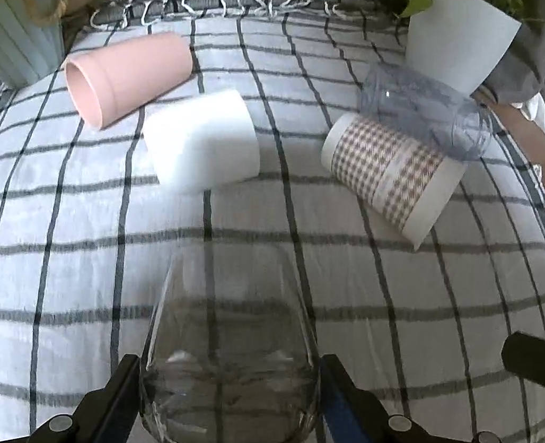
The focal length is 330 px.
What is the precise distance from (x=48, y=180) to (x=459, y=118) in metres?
0.364

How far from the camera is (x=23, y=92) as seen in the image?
0.302 metres

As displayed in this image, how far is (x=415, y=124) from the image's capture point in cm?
27.0

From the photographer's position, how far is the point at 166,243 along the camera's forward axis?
0.208 meters

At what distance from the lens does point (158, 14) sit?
0.396 meters

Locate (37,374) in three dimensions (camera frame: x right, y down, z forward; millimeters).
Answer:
(-146, 91, 148)

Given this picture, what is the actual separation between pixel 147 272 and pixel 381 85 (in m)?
0.236

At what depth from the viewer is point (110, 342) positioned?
16.7 centimetres

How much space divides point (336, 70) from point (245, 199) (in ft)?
0.736

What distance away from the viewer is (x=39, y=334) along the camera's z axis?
0.530ft

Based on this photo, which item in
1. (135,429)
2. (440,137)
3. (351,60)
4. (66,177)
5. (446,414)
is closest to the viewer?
(135,429)

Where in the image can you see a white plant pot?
(462,38)

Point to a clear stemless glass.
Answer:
[228,341]

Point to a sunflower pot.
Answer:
[16,33]

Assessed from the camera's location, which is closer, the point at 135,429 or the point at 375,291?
the point at 135,429

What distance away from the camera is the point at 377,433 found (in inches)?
2.53

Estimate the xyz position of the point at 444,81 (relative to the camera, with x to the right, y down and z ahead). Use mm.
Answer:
(231, -194, 364)

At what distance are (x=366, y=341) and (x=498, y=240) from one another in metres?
0.176

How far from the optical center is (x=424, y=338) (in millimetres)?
193

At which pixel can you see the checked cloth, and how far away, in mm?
(22, 235), 198 mm

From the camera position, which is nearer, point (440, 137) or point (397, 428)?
point (397, 428)
